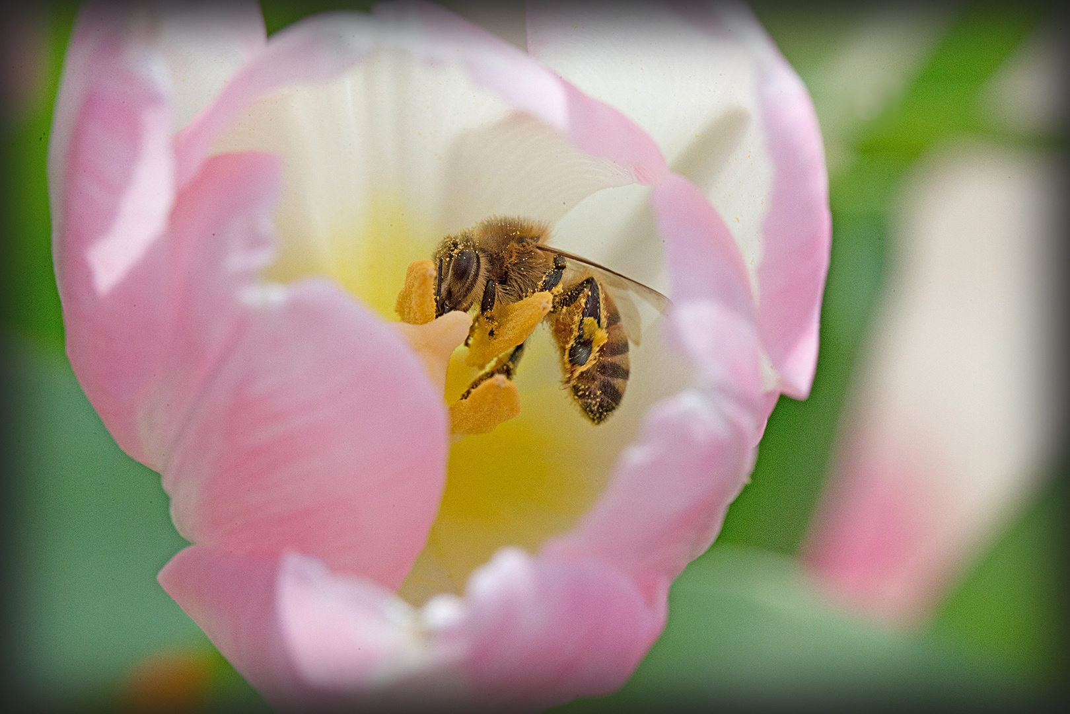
> I want to know how far the spot at (x=259, y=305) is from the camera. I need it in centimetres. Number only.
6.3
> Straight-line distance, the spot at (x=454, y=188) to the bee at (x=574, y=309) (centimetres)? Number only.
0.9
> Is the gap between the camera and the bee at (x=574, y=309) smaller than 19 cm? Yes or no?
yes
> What's the distance to the spot at (x=329, y=506) from the camera position (centimetres)? Number only.
6.5
> Can you tell how far the spot at (x=454, y=188) is from the camera (centimetres)? Number only.
8.3
> What distance is the spot at (x=689, y=224) from the camera at (centimetres)? Number only.
7.0
